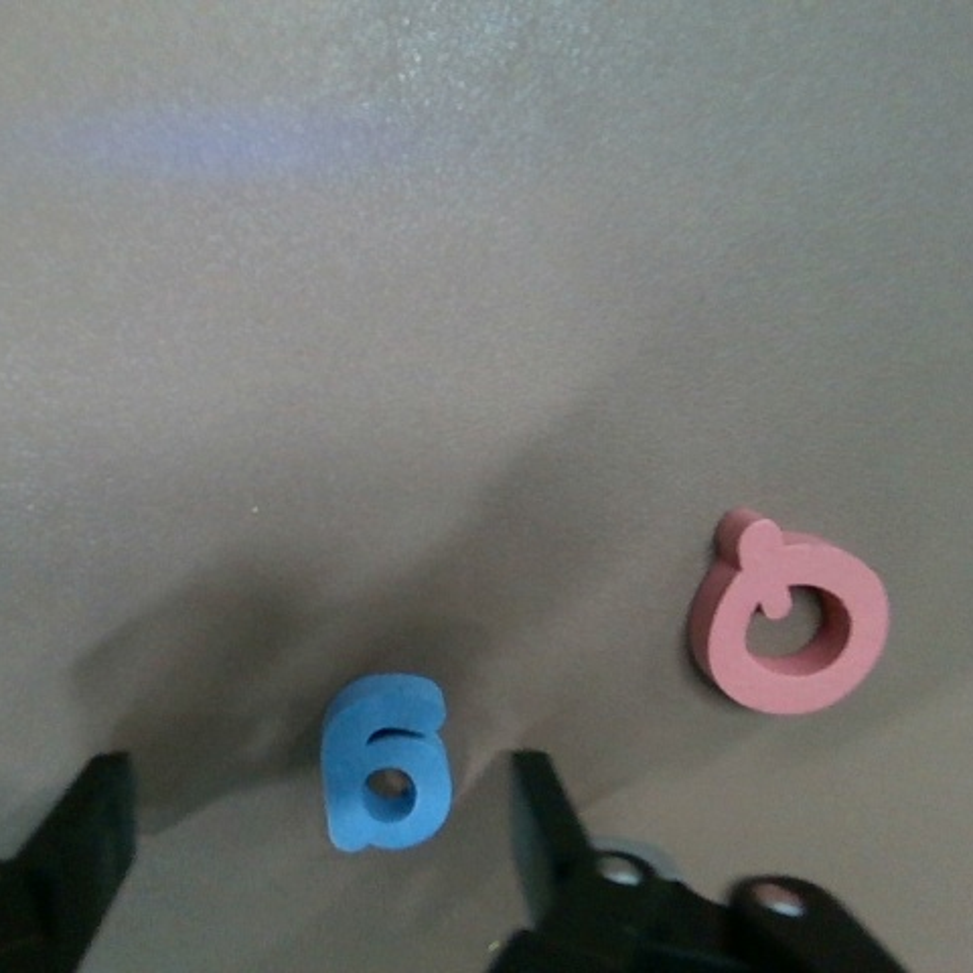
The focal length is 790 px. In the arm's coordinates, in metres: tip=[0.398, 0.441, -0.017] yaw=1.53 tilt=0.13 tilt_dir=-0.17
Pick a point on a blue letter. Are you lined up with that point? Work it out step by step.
Blue letter: at (388, 761)
Going straight down, the gripper lands at: (321, 775)
Offset right in the image: about 0.014 m
Offset up in the image: about 0.016 m
Image right, in the arm's axes = (cos(yaw), sin(yaw)) = (cos(1.53), sin(1.53)) = (0.041, 0.999)
Image up, in the arm's axes = (-sin(yaw), cos(yaw)) = (-0.999, 0.041)
Move = offset right * image right + offset up * image up = 0.014 * (0.041, 0.999) + 0.016 * (-0.999, 0.041) = (-0.015, 0.015) m
Target = tip + move = (0.398, 0.441) + (-0.015, 0.015) = (0.383, 0.456) m
Length of the move = sqrt((-0.015)^2 + 0.015^2) = 0.021 m
Lined up (within 0.02 m)? 0.021 >= 0.02, so no
